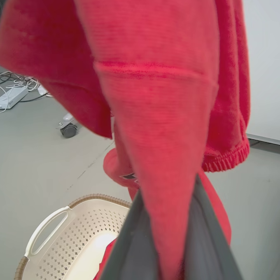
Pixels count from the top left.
[request] For this photo, is the point at [26, 278] or the point at [75, 272] closer to the camera?
[reply] the point at [26, 278]
[request] For this photo, is the point at [56, 138] or the point at [275, 94] closer to the camera?
[reply] the point at [275, 94]
[request] For this photo, is the point at [253, 224] or the point at [97, 172] closer to the camera?
[reply] the point at [253, 224]
[request] Tell me if the point at [5, 271] is beyond 30 cm from the camera.
[reply] yes
[request] how far away is the point at [56, 138] from the point at [5, 271]
(in centimetres) Round it.
[reply] 51 cm
[request] The point at [75, 272] and the point at [26, 278]: distance? (in centimetres) Round it.
[reply] 12 cm
[request] Give the 3D distance separating the point at [275, 94] and the point at [253, 224]. (in centimetres) Round it.
[reply] 39 cm
